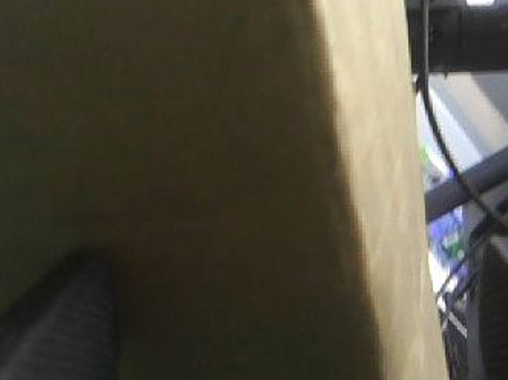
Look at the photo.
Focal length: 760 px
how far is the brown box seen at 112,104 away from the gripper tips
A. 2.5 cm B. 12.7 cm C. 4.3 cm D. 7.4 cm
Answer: C.
